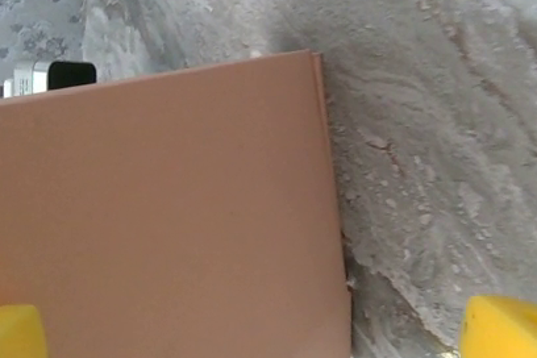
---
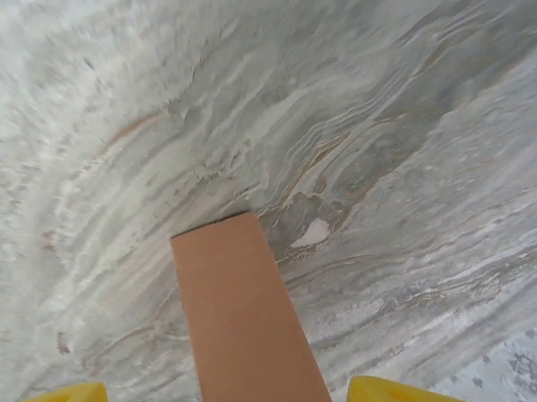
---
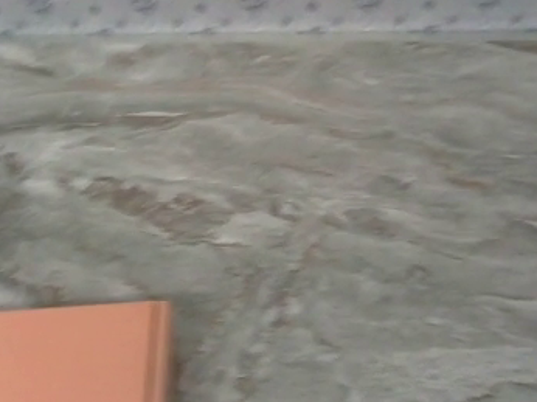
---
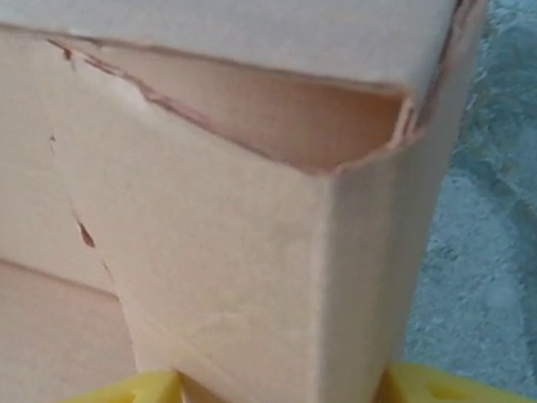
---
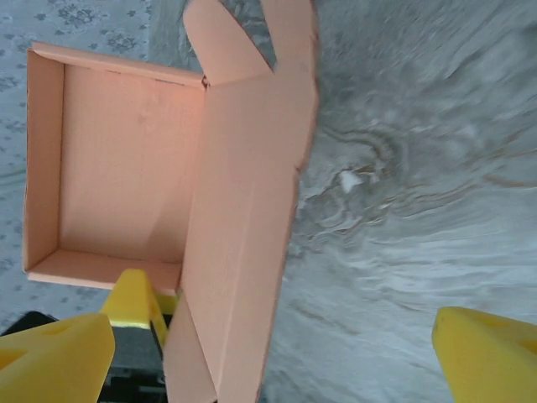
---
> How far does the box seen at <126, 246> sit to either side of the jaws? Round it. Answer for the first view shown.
0.03 metres left
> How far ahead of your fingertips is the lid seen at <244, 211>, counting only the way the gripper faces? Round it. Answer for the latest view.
0.05 metres
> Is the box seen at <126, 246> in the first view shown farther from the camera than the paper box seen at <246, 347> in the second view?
No
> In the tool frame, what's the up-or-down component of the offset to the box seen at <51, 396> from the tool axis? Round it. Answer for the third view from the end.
0.19 metres down
